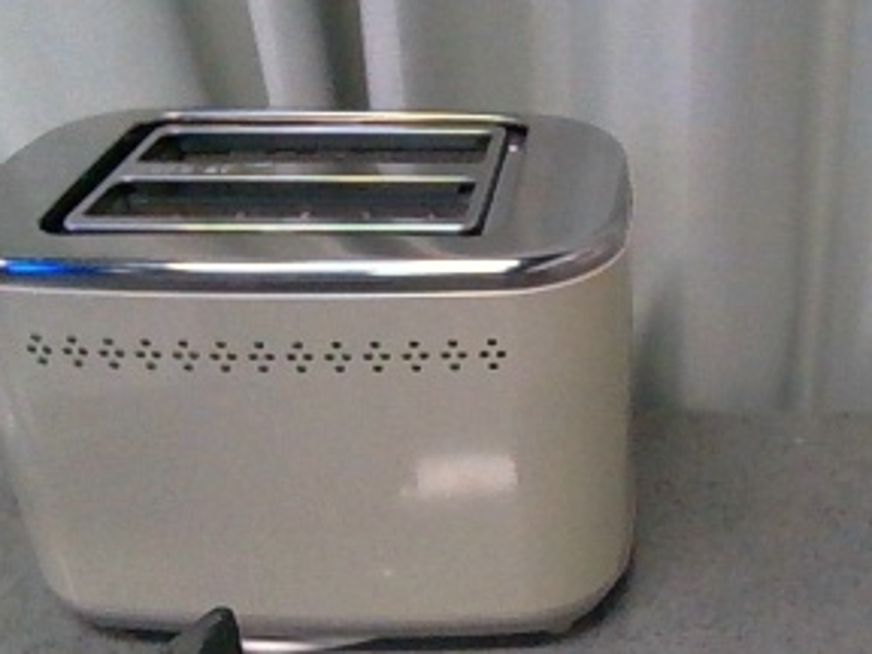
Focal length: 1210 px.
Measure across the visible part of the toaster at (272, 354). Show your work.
True span ~ 22.2 cm
Opposite edges: (272, 110), (272, 640)
Apparent span = 640 - 110 = 530 px
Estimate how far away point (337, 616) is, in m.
0.481
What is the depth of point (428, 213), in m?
0.436
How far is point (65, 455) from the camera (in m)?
0.445
